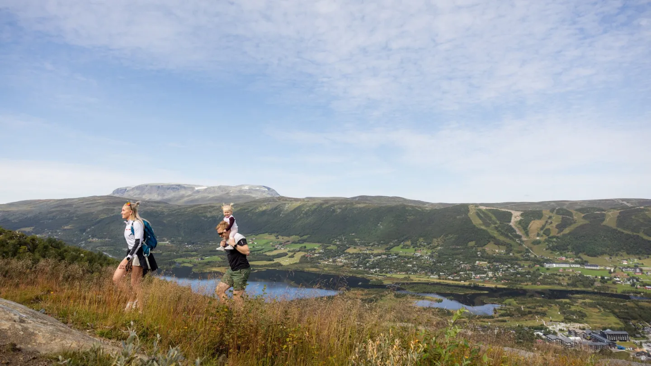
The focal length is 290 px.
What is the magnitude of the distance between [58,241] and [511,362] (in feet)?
60.8

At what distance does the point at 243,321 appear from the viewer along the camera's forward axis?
4.63 m

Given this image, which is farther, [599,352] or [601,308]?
[601,308]

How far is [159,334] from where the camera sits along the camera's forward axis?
4.59 m

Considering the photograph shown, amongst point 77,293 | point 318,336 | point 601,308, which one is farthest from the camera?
point 601,308

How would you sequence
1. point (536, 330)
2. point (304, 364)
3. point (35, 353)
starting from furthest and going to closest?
point (536, 330), point (304, 364), point (35, 353)

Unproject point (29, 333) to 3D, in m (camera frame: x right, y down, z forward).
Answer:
(-3.12, 1.59, 3.10)

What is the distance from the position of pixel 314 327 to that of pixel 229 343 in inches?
56.3

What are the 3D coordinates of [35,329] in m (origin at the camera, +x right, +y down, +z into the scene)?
(-3.15, 1.59, 3.19)

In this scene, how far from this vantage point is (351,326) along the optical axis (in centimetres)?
514

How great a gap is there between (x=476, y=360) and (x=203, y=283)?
21.2 ft

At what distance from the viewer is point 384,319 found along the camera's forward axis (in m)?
6.24

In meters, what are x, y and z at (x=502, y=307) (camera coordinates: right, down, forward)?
(31.64, 22.21, 52.41)

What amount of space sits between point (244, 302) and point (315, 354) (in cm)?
167

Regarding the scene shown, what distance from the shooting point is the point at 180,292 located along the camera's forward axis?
648 cm

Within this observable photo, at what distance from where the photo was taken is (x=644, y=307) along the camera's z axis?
2212 inches

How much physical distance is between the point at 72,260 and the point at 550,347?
16158 millimetres

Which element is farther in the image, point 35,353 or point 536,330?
point 536,330

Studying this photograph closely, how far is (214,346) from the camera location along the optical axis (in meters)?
4.31

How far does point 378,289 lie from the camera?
121 feet

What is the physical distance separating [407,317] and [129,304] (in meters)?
5.77

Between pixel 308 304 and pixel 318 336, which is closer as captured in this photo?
pixel 318 336

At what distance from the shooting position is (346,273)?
444 inches
